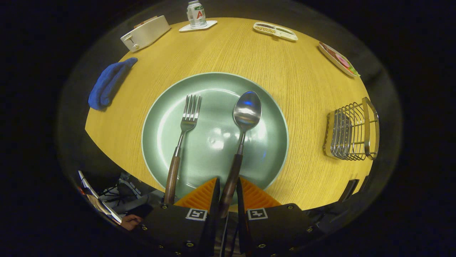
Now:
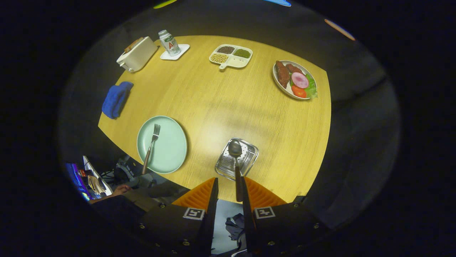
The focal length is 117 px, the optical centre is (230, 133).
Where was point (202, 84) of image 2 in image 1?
[259, 47]
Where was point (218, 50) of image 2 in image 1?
[258, 25]
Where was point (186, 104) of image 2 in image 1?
[248, 66]
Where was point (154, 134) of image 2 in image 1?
[187, 114]
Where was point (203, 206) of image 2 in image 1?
on the gripper
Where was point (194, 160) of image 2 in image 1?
[290, 160]
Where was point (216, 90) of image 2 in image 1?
[282, 56]
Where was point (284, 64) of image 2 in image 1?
[323, 47]
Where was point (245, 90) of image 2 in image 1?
[311, 62]
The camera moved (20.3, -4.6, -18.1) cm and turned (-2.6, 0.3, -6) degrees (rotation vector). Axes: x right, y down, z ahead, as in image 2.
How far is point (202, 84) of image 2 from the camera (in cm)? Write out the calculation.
Same point in image 1: (259, 47)
Lens distortion: too large to triangulate
Depth by eye ≈ 38.7 cm
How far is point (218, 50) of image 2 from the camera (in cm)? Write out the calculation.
Same point in image 1: (258, 25)
Lens distortion: too large to triangulate
Depth by eye ≈ 38.6 cm
